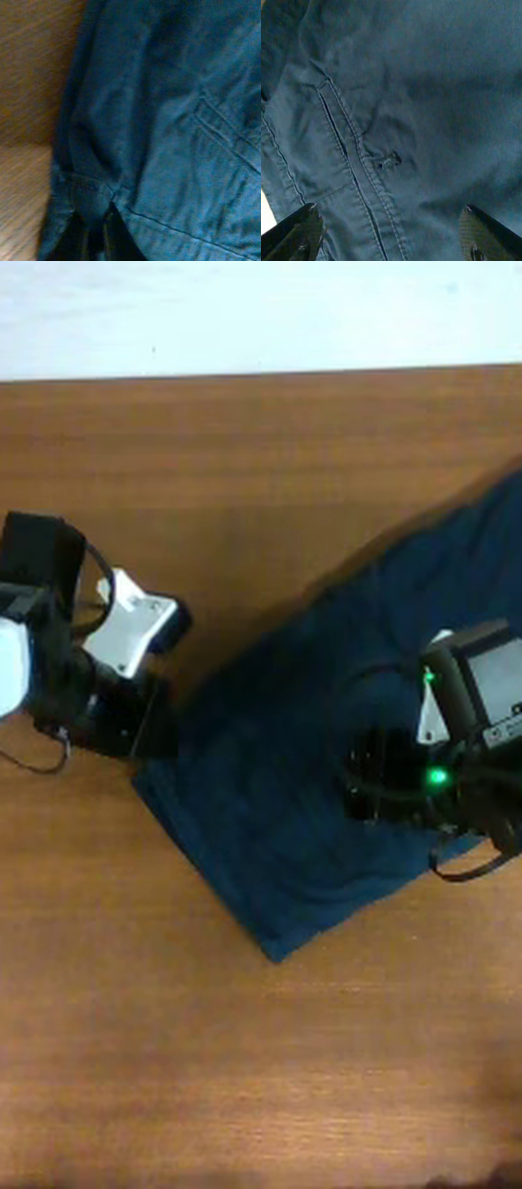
The distance between the lens and the shorts at x=193, y=109 is 13.7 cm.
The 3D distance between the surface at x=246, y=183 and the shorts at x=193, y=109 comes to 7.1 cm.
Between the surface at x=4, y=143 and the surface at x=182, y=80, the one closer to the camera is the surface at x=4, y=143.
In the real scene, the surface at x=4, y=143 and the surface at x=163, y=148 are separated by 8.0 cm, point to point.
Between the surface at x=246, y=183 and the surface at x=44, y=47, the lens is nearest to the surface at x=44, y=47.
The distance between the lens and the surface at x=60, y=23 is 10.3 cm.
Seen from the camera, the surface at x=163, y=148 lies at a depth of 13.0 cm.
The camera's distance to the surface at x=128, y=134 comes out to 11.8 cm.
